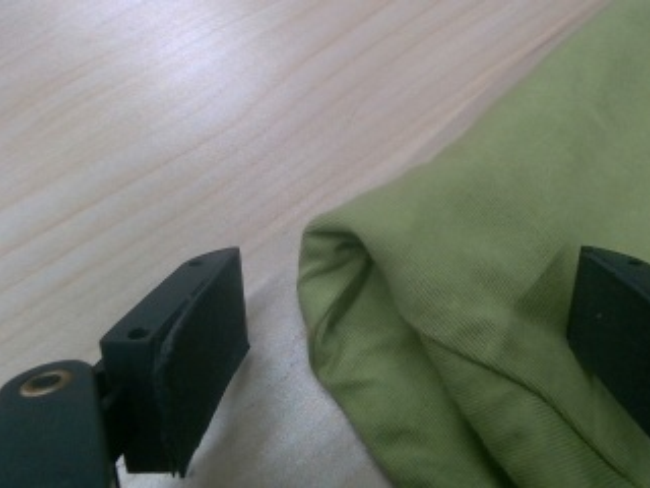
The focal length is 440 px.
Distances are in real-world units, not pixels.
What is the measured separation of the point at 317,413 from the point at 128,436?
44 millimetres

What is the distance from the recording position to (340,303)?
0.100m

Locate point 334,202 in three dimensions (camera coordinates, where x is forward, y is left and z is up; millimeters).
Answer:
(123, -3, 12)

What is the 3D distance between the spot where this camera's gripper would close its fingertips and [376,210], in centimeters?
3.3

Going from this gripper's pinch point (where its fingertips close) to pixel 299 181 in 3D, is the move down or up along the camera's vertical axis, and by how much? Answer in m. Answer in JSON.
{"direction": "up", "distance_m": 0.024}

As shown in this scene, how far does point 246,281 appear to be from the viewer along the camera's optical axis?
11.4 cm

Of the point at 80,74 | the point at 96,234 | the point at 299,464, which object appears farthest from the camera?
the point at 80,74

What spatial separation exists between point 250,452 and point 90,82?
0.411ft

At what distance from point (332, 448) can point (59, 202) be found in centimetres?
9.9

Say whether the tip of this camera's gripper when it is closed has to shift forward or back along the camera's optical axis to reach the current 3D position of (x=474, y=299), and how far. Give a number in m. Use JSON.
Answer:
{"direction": "back", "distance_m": 0.034}

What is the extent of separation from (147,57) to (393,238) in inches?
4.69

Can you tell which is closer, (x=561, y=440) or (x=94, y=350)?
(x=561, y=440)

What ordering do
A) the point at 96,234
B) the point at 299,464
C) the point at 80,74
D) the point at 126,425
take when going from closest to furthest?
the point at 126,425, the point at 299,464, the point at 96,234, the point at 80,74

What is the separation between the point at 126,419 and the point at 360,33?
0.458ft

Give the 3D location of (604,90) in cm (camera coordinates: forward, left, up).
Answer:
(11.4, -7.7, 4.2)

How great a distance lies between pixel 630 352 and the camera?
0.066 metres

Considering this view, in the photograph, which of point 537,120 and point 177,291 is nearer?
point 177,291

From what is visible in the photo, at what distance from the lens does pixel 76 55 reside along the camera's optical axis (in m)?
0.154

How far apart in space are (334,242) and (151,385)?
4.3 centimetres

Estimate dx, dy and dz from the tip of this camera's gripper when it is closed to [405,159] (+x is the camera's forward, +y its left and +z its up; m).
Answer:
(0.016, -0.003, 0.031)

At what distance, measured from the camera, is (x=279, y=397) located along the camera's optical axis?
0.101 metres

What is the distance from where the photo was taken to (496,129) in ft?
0.348

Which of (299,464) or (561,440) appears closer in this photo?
(561,440)

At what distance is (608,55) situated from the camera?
0.398 feet

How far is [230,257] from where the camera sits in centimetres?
8.9

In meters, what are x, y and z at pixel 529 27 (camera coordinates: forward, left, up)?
(0.150, -0.073, 0.077)

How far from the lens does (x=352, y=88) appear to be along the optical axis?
14.2 centimetres
